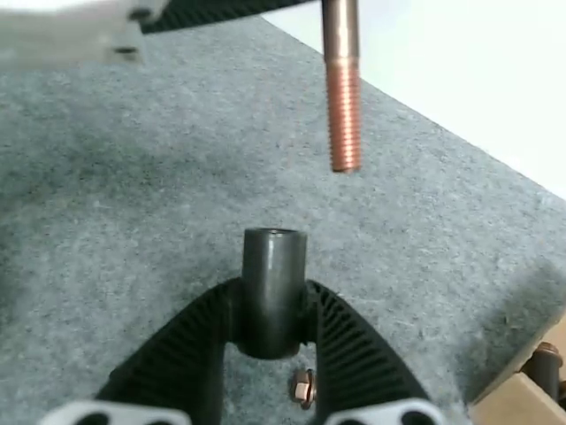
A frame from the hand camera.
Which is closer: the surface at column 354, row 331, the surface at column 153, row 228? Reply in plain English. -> Comparing the surface at column 354, row 331 with the surface at column 153, row 228, the nearer to the camera is the surface at column 354, row 331.
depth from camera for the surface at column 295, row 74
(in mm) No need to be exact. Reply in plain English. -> Seen from the camera, the surface at column 295, row 74 lies at a depth of 477 millimetres.
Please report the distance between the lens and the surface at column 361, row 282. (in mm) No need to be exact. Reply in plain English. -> The distance from the camera to the surface at column 361, row 282 is 276 millimetres.
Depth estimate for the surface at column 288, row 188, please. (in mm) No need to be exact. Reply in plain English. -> From the viewpoint of this photo, the surface at column 288, row 188 is 331 millimetres away.
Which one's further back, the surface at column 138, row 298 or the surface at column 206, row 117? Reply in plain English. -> Of the surface at column 138, row 298 and the surface at column 206, row 117, the one sitting further away is the surface at column 206, row 117.
